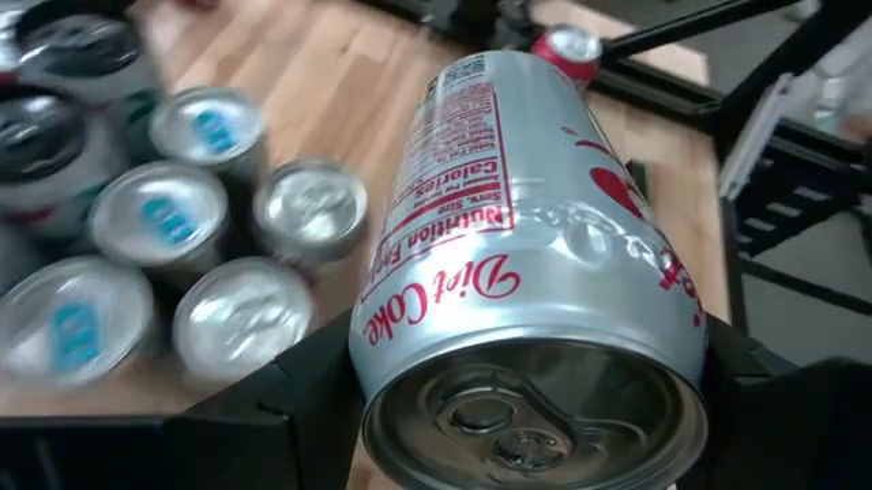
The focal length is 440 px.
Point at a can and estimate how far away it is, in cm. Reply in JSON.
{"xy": [530, 285], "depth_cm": 6.4}
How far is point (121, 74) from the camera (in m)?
0.206
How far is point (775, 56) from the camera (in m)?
0.506
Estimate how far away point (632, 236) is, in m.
0.074
